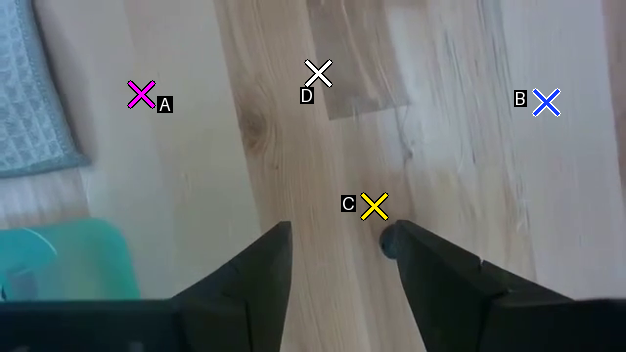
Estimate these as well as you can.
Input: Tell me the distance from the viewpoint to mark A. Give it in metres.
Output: 0.158 m
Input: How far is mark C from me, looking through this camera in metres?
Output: 0.157 m
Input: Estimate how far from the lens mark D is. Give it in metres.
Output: 0.152 m
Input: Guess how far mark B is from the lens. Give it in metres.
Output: 0.148 m
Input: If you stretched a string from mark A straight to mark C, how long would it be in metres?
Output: 0.129 m
